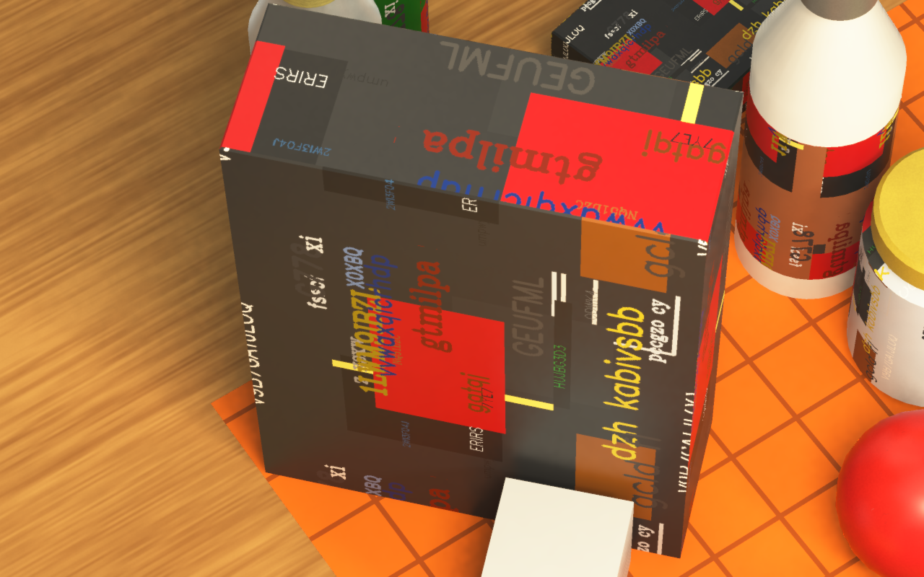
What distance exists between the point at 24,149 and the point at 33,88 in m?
0.03

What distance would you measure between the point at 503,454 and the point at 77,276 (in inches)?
8.37

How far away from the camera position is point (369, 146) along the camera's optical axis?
3.615 ft

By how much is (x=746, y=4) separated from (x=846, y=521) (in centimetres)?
24.4

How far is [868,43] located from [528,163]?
0.17 meters

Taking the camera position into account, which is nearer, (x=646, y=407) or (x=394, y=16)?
(x=646, y=407)

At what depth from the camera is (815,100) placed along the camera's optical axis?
48.07 inches

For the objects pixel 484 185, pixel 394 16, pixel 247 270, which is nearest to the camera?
pixel 484 185

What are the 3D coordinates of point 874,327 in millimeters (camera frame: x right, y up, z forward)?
(157, -15, 1275)

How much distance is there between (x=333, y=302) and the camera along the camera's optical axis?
1.17m

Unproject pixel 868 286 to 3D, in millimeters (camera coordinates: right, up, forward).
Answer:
(153, 1, 1262)

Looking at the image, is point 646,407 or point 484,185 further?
point 646,407

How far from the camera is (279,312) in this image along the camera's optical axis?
46.72 inches

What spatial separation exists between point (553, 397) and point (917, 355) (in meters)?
0.16

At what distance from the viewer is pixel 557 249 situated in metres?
1.11

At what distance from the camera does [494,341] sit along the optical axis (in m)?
1.17

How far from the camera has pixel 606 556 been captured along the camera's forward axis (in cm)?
122.2

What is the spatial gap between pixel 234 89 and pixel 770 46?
26.5 centimetres

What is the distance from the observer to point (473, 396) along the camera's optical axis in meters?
1.21

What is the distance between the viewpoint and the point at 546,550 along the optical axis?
1224 mm

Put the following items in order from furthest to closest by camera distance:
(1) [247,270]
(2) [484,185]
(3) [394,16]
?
(3) [394,16] → (1) [247,270] → (2) [484,185]

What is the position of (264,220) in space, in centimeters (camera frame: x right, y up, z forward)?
(-6.7, 2.3, 113.5)
